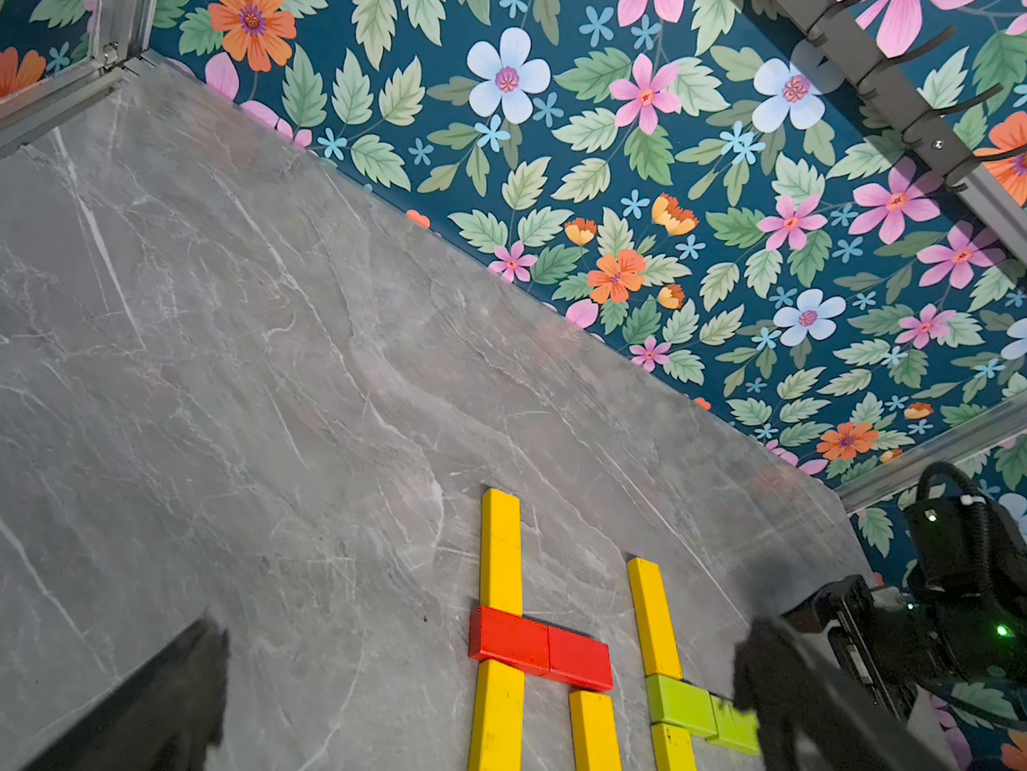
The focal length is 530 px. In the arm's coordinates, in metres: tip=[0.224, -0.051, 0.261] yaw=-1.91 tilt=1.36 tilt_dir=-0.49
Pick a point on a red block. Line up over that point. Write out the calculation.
Red block: at (509, 639)
Spot straight below the gripper: below the image
Offset right in the image: about 0.168 m
Offset up in the image: about 0.109 m
Image right, in the arm's axes = (cos(yaw), sin(yaw)) = (cos(-1.91), sin(-1.91)) = (-0.333, -0.943)
Image up, in the arm's axes = (-sin(yaw), cos(yaw)) = (0.943, -0.333)
Move = offset right * image right + offset up * image up = 0.168 * (-0.333, -0.943) + 0.109 * (0.943, -0.333) = (0.047, -0.195) m
Goal = tip + move = (0.224, -0.051) + (0.047, -0.195) = (0.271, -0.246) m
Distance to move = sqrt(0.047^2 + (-0.195)^2) = 0.201 m
Lined up before moving (within 0.02 m)? 0.201 >= 0.02, so no
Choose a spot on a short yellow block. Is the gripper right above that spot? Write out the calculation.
Short yellow block: at (652, 609)
Spot straight below the gripper: below the image
Offset right in the image: about 0.320 m
Offset up in the image: about 0.164 m
Image right, in the arm's axes = (cos(yaw), sin(yaw)) = (cos(-1.91), sin(-1.91)) = (-0.333, -0.943)
Image up, in the arm's axes = (-sin(yaw), cos(yaw)) = (0.943, -0.333)
Move = offset right * image right + offset up * image up = 0.320 * (-0.333, -0.943) + 0.164 * (0.943, -0.333) = (0.048, -0.356) m
Goal = tip + move = (0.224, -0.051) + (0.048, -0.356) = (0.272, -0.407) m
Distance to move = sqrt(0.048^2 + (-0.356)^2) = 0.359 m
Lined up (within 0.02 m)? 0.359 >= 0.02, so no
